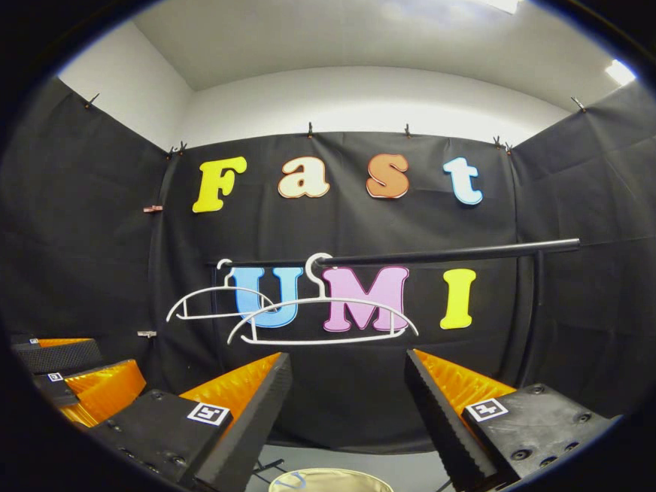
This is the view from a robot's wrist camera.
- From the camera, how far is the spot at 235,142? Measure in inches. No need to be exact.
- About 45 in from the camera.
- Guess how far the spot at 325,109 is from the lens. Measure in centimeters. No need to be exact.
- 144 cm.
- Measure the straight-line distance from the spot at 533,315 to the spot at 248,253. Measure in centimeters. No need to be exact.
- That's roughly 102 cm.
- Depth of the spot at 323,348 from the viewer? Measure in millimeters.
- Estimated at 928 mm.
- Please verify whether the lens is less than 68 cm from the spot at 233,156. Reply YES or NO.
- NO
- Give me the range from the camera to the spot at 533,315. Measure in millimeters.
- The depth is 214 mm.
